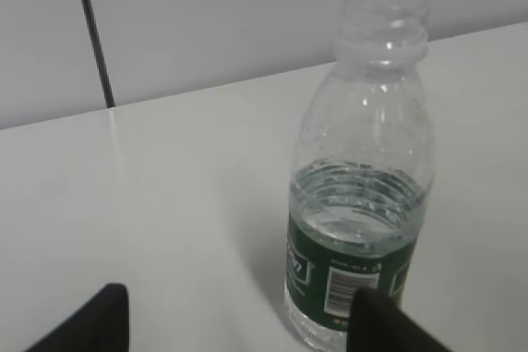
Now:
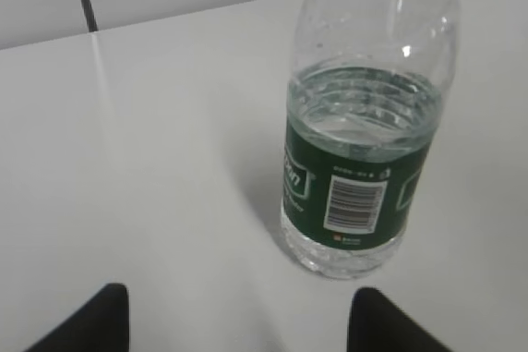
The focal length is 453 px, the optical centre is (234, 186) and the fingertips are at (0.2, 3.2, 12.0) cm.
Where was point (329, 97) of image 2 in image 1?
[327, 191]
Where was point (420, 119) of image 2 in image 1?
[407, 215]
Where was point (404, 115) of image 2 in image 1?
[394, 210]
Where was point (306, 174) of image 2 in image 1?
[306, 263]
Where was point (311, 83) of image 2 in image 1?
[310, 179]
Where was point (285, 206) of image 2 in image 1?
[288, 287]
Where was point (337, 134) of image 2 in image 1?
[333, 229]
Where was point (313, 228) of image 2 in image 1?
[314, 311]
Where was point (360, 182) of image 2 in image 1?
[355, 274]
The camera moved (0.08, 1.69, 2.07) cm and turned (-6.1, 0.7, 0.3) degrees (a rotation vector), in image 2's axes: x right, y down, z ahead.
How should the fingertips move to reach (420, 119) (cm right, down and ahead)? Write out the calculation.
Match in image 1: (407, 215)
Lens distortion: small
With the camera's turn undone = (407, 215) rotated by (6.1, -0.7, -0.3) degrees = (401, 166)
Disparity in y = 166 - 119 = 47 px
Pixels from centre = 166 - 186 = -20 px
Depth = (focal length · move down - pixels from centre · move ahead) / disparity = (453 · 1.69 - (-20) · 2.07) / 47 = (765.57 - (-41.4)) / 47 = 806.97 / 47 = 17.2 cm
Right of the camera = (x - centre x) · depth / focal length = (420 - 234) · 17.2 / 453 = 7.1 cm
Down from the camera = (y - centre y) · depth / focal length = (119 - 186) · 17.2 / 453 = -2.5 cm
From the fingertips = (right, down, depth) - fingertips = (7.1, -2.5, 17.2) - (0.2, 3.2, 12.0) = (6.9, -5.7, 5.2) cm
Between the fingers? no
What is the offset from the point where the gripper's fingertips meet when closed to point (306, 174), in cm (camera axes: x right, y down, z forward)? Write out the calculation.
Match in image 1: (306, 263)
Lens distortion: small
With the camera's turn undone = (306, 263) rotated by (6.1, -0.7, -0.3) degrees = (300, 214)
Disparity in y = 214 - 174 = 40 px
Pixels from centre = 214 - 186 = 28 px
Depth = (focal length · move down - pixels from centre · move ahead) / disparity = (453 · 1.69 - 28 · 2.07) / 40 = (765.57 - 57.96) / 40 = 707.61 / 40 = 17.7 cm
Right of the camera = (x - centre x) · depth / focal length = (306 - 234) · 17.7 / 453 = 2.8 cm
Down from the camera = (y - centre y) · depth / focal length = (174 - 186) · 17.7 / 453 = -0.5 cm
From the fingertips = (right, down, depth) - fingertips = (2.8, -0.5, 17.7) - (0.2, 3.2, 12.0) = (2.6, -3.7, 5.7) cm
Between the fingers? no
